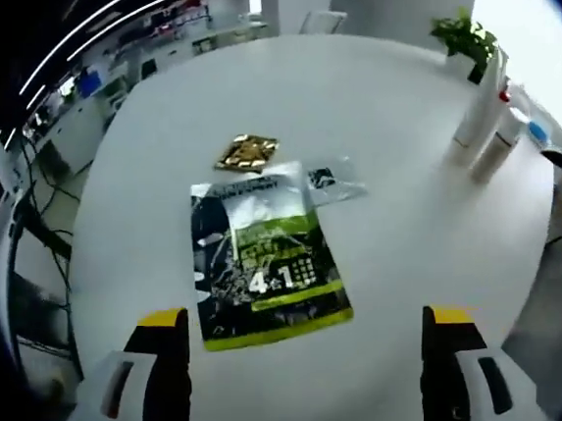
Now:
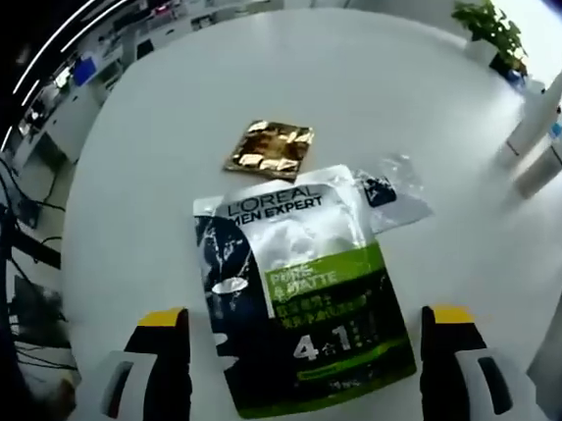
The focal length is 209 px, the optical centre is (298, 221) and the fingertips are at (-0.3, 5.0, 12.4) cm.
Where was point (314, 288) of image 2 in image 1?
[267, 240]
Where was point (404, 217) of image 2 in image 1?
[339, 195]
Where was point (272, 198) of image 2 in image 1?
[244, 184]
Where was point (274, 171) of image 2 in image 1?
[248, 167]
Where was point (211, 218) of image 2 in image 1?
[202, 198]
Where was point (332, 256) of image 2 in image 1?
[281, 219]
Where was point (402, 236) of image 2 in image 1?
[337, 208]
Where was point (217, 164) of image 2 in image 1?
[208, 164]
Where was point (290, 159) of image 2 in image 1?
[260, 159]
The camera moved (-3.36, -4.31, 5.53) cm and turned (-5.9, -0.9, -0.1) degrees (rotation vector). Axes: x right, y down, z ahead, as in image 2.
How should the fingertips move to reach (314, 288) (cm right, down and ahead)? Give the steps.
Match in image 1: (267, 240)
Lens distortion: small
Without the rotation = (267, 240) rotated by (5.9, 0.9, 0.1) degrees = (270, 218)
Parallax in y = 218 - 288 = -70 px
Pixels from centre = 218 - 221 = -3 px
Depth = (focal length * move down - pixels from centre * move ahead) / parallax = (209 * (-4.31) - (-3) * 5.53) / (-70) = (-900.79 - (-16.59)) / (-70) = -884.2 / (-70) = 12.6 cm
Right of the camera ~ 1.0 cm
Down from the camera ~ 4.2 cm
Offset = (right, down, depth) - fingertips = (1.0, 4.2, 12.6) - (-0.3, 5.0, 12.4) = (1.3, -0.8, 0.2) cm
Would closing now pinch that exact spot? yes
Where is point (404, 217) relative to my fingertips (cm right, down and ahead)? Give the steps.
Match in image 1: (339, 195)
Lens distortion: too large to triangulate
Depth by eye ~ 14.3 cm
Right of the camera ~ 8.0 cm
Down from the camera ~ -0.3 cm
Offset = (right, down, depth) - fingertips = (8.0, -0.3, 14.3) - (-0.3, 5.0, 12.4) = (8.3, -5.3, 1.9) cm
Would closing now pinch that exact spot? no
